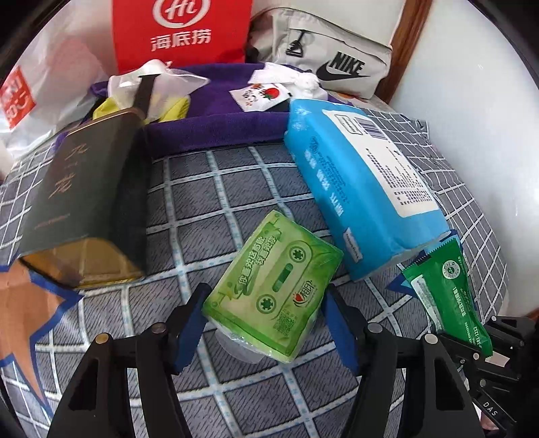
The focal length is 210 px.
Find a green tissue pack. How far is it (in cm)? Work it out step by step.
Pixel: (275, 291)
Opposite edges: (228, 267), (316, 321)
Apparent size = √((316 − 228)² + (321 − 267)²) = 103 px
Real size ≈ 5.6 cm
Distance = focal length × real size / apparent size = 210 × 5.6 / 103 = 11.4 cm
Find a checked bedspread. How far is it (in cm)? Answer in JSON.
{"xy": [215, 201], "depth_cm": 15.6}
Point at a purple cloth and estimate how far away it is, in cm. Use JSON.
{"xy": [215, 118], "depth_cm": 15.8}
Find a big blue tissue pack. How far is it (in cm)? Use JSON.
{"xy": [360, 201], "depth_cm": 11.4}
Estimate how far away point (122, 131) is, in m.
0.101
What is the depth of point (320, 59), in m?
0.277
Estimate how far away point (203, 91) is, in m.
0.244
